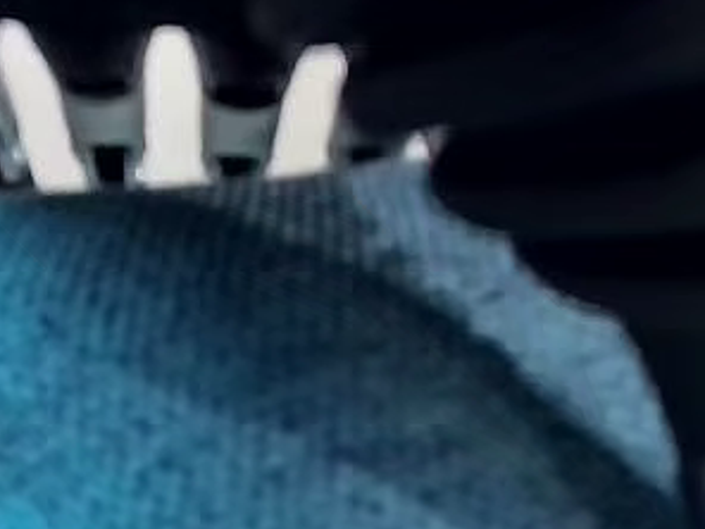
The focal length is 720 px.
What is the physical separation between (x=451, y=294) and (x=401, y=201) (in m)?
0.016

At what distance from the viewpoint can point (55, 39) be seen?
0.081 meters

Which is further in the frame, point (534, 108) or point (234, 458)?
point (234, 458)

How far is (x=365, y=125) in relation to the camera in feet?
0.243

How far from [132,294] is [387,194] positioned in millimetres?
40

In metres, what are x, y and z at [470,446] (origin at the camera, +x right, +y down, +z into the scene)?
(0.015, 0.024, 0.095)

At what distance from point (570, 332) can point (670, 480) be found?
0.023 metres

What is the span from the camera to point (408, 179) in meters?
0.113

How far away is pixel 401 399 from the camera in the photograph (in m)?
0.097

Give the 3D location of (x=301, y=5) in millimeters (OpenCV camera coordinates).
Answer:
(-5, -21, 66)

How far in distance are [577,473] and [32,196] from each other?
86 mm

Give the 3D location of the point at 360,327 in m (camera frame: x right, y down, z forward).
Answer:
(0.001, 0.009, 0.101)

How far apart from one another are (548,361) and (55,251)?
7.1cm

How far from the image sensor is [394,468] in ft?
0.299

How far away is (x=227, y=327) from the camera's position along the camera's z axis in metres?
0.098

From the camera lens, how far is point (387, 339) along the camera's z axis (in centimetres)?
10.1

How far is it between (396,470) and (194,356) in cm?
3.1

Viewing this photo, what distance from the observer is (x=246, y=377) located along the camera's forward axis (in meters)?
0.095

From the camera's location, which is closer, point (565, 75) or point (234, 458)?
point (565, 75)

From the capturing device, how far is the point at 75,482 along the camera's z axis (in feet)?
0.280
